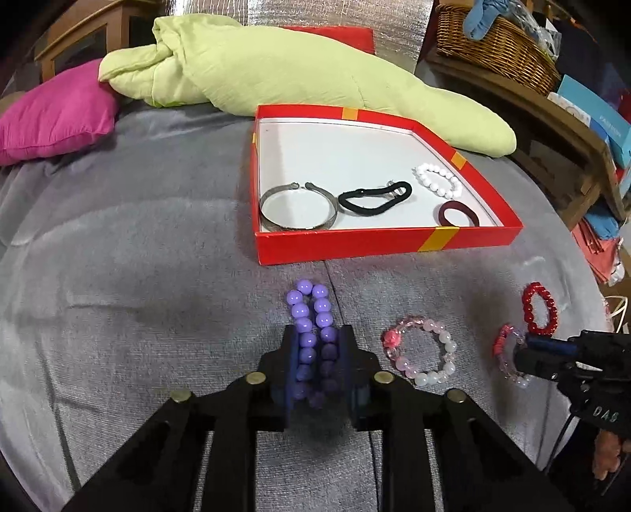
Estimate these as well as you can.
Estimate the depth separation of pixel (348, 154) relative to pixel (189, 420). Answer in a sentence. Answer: Relative to the camera, pixel (348, 154) is deeper than pixel (189, 420) by 8.0in.
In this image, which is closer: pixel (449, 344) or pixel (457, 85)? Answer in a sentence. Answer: Between pixel (449, 344) and pixel (457, 85), the lens is nearest to pixel (449, 344).
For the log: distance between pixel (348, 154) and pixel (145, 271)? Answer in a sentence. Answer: The straight-line distance between pixel (348, 154) and pixel (145, 271) is 9.4in.
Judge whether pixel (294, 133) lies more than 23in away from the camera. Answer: No.
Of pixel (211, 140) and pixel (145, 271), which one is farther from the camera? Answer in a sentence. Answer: Depth comparison of pixel (145, 271) and pixel (211, 140): the farther is pixel (211, 140).
